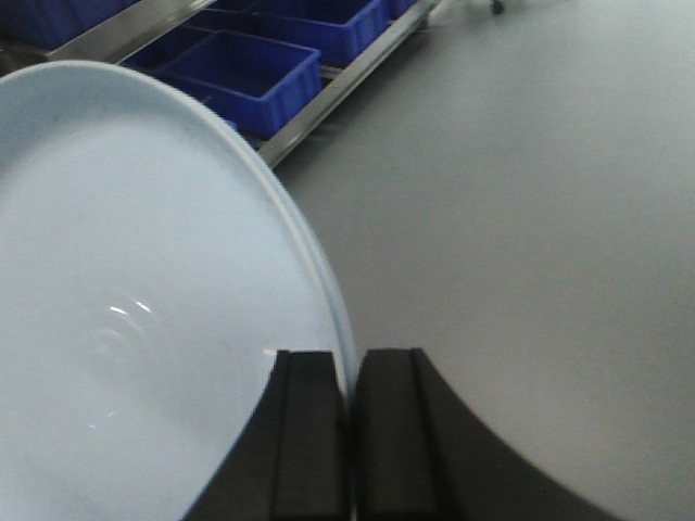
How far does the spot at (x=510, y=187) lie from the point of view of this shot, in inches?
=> 68.7 in
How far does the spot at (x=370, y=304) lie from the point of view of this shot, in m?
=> 1.378 m
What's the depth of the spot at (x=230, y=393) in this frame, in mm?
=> 182 mm
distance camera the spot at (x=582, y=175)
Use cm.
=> 168.3 cm
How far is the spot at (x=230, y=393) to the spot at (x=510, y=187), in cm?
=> 168.1 cm
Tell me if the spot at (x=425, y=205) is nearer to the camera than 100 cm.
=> No
